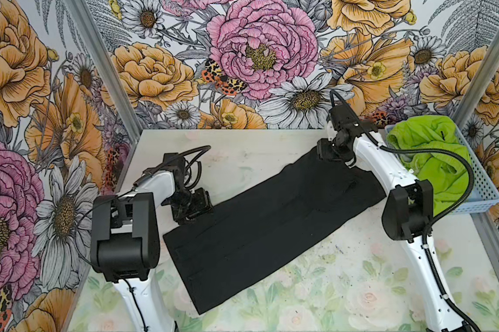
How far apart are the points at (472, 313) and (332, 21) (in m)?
0.863
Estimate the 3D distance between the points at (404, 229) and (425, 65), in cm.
62.1
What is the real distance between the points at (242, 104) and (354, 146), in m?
0.506
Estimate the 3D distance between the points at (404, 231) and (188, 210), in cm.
53.0
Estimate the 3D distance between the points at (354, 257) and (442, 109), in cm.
66.3
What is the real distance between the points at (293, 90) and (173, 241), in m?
0.617
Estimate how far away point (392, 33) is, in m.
0.993
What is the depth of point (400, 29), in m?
0.973
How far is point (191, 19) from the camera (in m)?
0.950
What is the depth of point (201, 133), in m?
1.245
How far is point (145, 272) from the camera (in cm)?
54.0
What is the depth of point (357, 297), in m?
0.853
